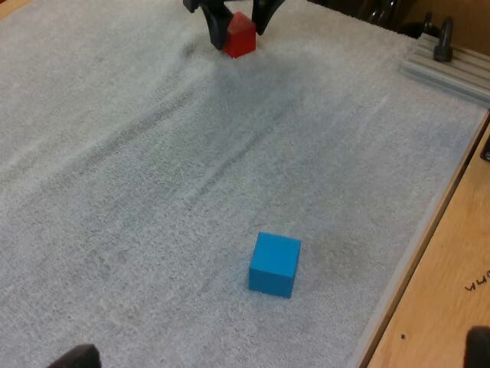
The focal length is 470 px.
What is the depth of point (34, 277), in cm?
32.4
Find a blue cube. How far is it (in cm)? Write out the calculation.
Pixel: (276, 253)
Edges: (267, 293), (279, 235)
Size in the image = sqrt((279 - 267)^2 + (293 - 235)^2) = 59 px
Actual size: about 4.0 cm
Depth = focal length * actual size / size in the image = 470 * 4.0 / 59 = 31.9 cm
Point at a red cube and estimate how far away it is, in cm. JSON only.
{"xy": [240, 40], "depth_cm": 48.1}
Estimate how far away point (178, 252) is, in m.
0.343
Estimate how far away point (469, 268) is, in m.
0.350
